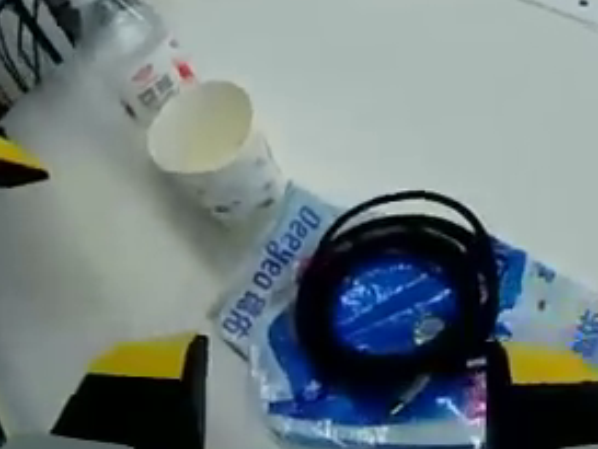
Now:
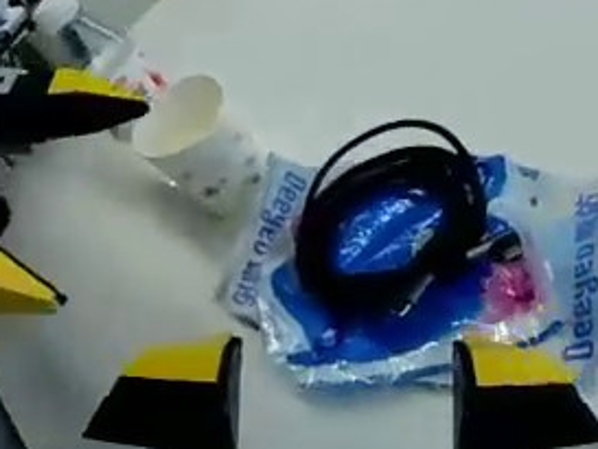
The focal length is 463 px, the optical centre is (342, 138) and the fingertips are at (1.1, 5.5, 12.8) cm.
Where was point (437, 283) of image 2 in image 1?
[433, 383]
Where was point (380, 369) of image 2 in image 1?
[354, 434]
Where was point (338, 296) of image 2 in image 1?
[331, 361]
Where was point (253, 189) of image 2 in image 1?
[265, 214]
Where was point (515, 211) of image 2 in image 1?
[522, 310]
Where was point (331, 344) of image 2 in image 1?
[313, 398]
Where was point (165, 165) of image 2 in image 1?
[179, 175]
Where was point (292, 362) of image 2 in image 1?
[273, 410]
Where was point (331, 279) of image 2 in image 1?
[329, 343]
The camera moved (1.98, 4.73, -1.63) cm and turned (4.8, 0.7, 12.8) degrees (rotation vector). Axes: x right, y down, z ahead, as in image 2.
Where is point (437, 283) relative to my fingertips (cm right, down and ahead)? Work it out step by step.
In image 1: (433, 383)
Lens distortion: too large to triangulate
Estimated depth ~ 18.5 cm
Right of the camera ~ 4.0 cm
Down from the camera ~ 6.1 cm
Offset = (right, down, depth) - fingertips = (4.0, 6.1, 18.5) - (1.1, 5.5, 12.8) = (2.9, 0.6, 5.7) cm
Is that point where the fingertips would close? no
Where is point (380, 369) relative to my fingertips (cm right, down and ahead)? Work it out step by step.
In image 1: (354, 434)
Lens distortion: too large to triangulate
Estimated depth ~ 19.4 cm
Right of the camera ~ 1.7 cm
Down from the camera ~ 10.6 cm
Offset = (right, down, depth) - fingertips = (1.7, 10.6, 19.4) - (1.1, 5.5, 12.8) = (0.6, 5.1, 6.6) cm
Is that point where the fingertips would close? no
